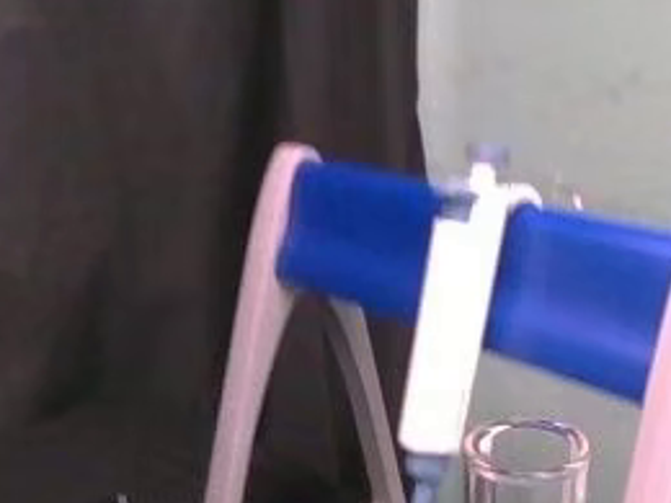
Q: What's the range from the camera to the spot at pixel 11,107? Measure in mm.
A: Its depth is about 833 mm.
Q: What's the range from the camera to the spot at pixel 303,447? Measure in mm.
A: Its depth is about 1077 mm.
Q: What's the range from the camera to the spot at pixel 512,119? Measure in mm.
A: Its depth is about 953 mm.
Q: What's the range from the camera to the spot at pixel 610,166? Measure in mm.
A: Its depth is about 878 mm.
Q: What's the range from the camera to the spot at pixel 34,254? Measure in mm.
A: Its depth is about 865 mm.
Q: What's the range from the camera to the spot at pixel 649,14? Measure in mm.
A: Its depth is about 822 mm.
